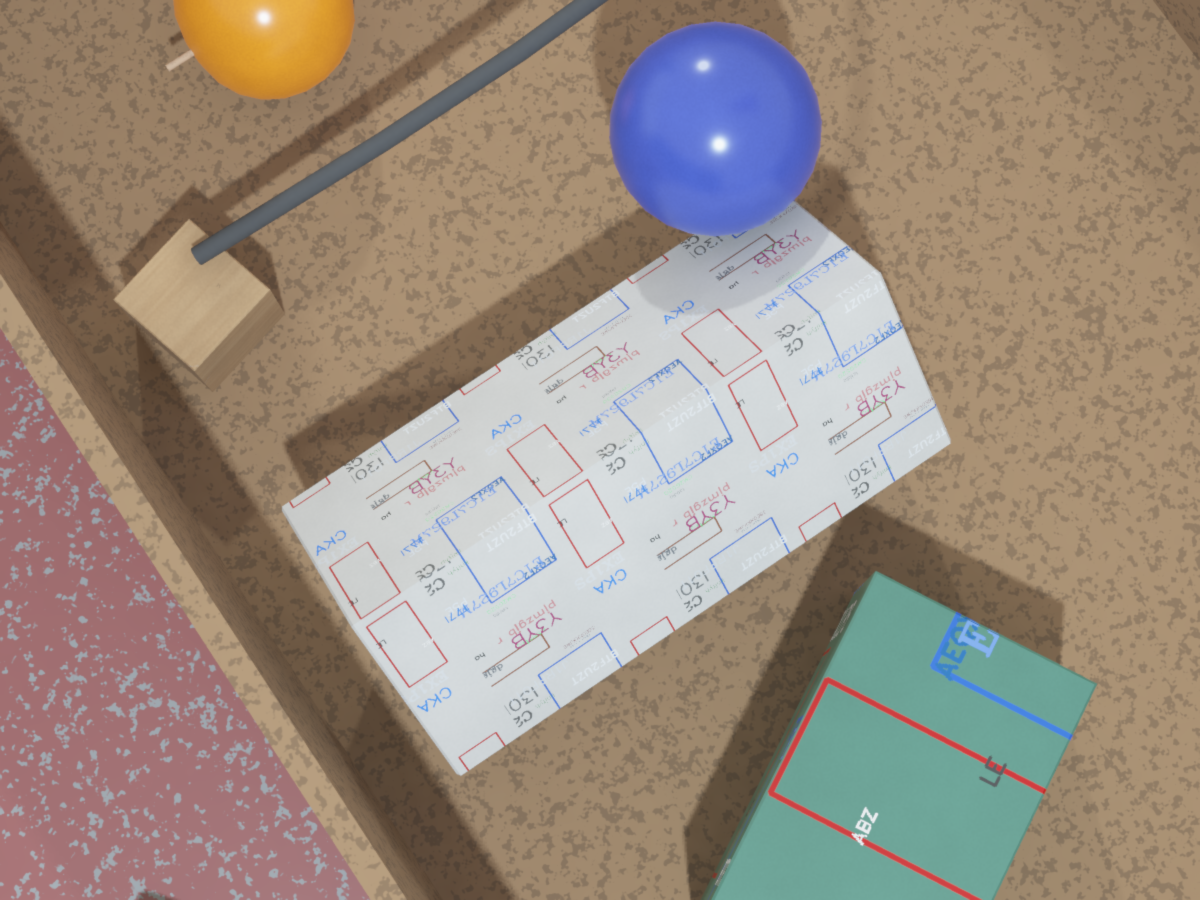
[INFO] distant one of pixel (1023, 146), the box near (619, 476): Pixel (1023, 146).
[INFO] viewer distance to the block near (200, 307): 75.6 cm.
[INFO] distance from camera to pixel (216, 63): 76.3 cm.
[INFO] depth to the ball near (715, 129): 68.5 cm.
